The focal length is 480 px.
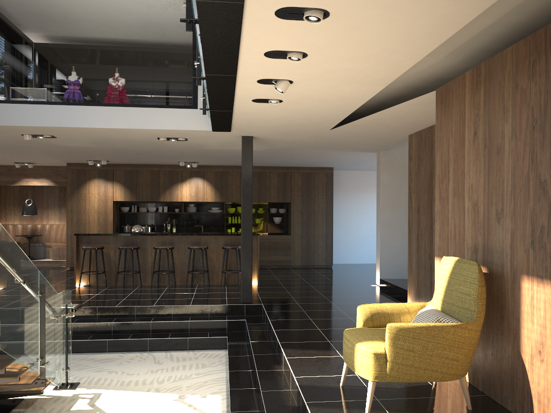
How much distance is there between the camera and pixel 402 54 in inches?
147

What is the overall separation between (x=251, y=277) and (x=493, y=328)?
4.50 metres

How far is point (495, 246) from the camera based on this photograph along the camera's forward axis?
3704 millimetres

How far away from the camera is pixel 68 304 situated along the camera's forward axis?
18.0ft

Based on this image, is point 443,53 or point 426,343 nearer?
point 426,343

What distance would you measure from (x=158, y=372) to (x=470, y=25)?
16.7 feet

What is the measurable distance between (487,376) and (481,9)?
107 inches

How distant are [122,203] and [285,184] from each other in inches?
176

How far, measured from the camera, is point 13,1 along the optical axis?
27.2m

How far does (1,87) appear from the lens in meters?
27.9

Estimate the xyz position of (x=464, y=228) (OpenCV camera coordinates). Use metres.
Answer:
(1.65, 0.14, 4.18)

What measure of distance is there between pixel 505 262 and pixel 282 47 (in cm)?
232

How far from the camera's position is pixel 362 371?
3.45 m

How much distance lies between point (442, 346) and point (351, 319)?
10.5 feet

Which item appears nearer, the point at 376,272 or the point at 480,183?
the point at 480,183

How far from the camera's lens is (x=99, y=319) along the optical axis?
723 cm

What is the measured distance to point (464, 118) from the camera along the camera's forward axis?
419 cm

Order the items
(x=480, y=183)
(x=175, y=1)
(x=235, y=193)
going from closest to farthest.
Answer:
(x=480, y=183)
(x=235, y=193)
(x=175, y=1)

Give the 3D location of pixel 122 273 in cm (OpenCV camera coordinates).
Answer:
(-287, 115, 899)

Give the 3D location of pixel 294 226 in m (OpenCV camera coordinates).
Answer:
(0.49, 0.35, 12.72)

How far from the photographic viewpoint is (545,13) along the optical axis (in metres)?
3.71

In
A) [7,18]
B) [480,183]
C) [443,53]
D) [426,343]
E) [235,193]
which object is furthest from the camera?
[7,18]

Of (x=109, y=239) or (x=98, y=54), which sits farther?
(x=98, y=54)
